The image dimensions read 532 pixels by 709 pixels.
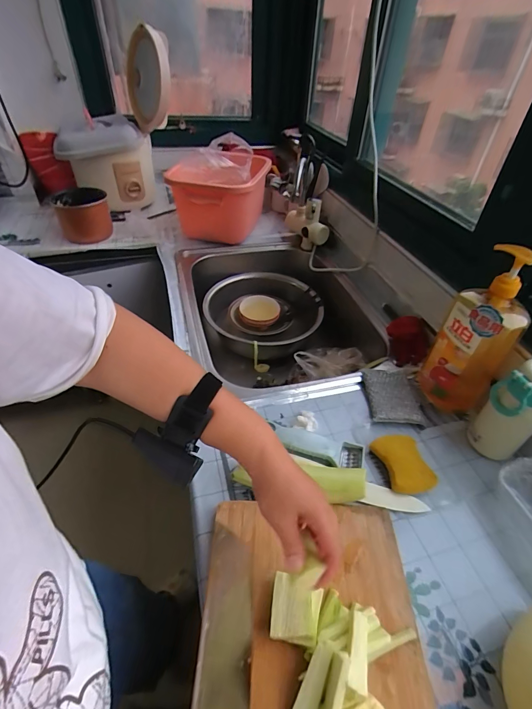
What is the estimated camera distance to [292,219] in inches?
43.66

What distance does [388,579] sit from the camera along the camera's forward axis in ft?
1.37

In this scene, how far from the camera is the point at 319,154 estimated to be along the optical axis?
47.90 inches

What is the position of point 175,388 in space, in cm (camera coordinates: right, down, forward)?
(-8.4, 3.2, 32.1)

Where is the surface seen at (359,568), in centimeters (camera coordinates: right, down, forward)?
(11.5, 26.3, 42.4)

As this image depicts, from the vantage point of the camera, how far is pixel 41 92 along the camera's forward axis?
1.09 m

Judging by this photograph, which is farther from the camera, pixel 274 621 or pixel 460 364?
pixel 460 364

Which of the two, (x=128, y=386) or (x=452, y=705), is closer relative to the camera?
(x=128, y=386)

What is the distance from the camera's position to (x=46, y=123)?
43.97 inches

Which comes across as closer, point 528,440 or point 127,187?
point 528,440

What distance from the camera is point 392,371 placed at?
2.275ft

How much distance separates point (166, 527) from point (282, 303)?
0.80 meters

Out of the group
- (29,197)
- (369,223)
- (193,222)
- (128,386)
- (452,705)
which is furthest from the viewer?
(29,197)

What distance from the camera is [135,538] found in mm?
1073

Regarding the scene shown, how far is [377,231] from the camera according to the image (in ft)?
2.96

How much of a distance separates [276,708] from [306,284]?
93.1cm

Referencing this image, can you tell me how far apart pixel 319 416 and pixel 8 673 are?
487 mm

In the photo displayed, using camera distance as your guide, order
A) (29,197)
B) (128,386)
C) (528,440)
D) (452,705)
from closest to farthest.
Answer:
(128,386) < (452,705) < (528,440) < (29,197)

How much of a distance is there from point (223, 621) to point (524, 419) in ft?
1.63

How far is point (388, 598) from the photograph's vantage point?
40.3 cm

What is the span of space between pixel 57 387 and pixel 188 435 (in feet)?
0.40

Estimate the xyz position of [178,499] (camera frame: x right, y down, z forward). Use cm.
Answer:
(-29.1, 48.5, 115.1)

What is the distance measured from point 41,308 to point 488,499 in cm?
61.6
